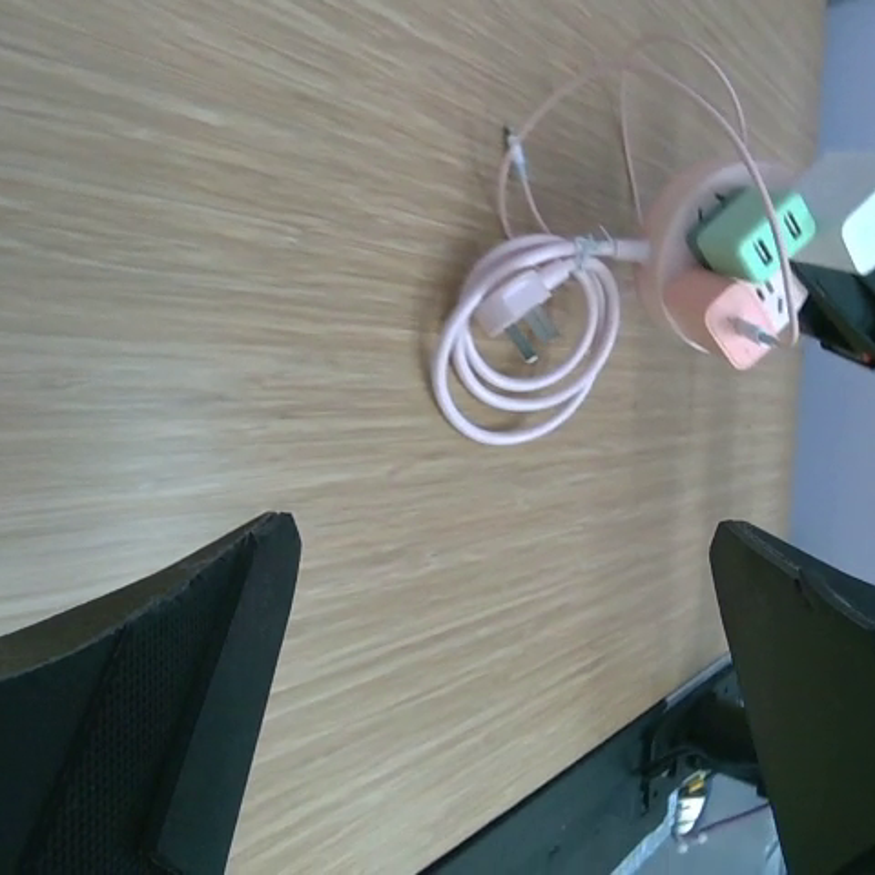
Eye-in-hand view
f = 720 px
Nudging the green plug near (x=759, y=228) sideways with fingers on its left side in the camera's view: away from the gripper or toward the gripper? Away from the gripper.
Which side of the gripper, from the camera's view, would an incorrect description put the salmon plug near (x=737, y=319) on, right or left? Left.
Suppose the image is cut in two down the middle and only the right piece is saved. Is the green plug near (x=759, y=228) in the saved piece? Yes.
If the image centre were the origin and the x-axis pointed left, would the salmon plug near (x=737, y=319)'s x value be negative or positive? Negative.
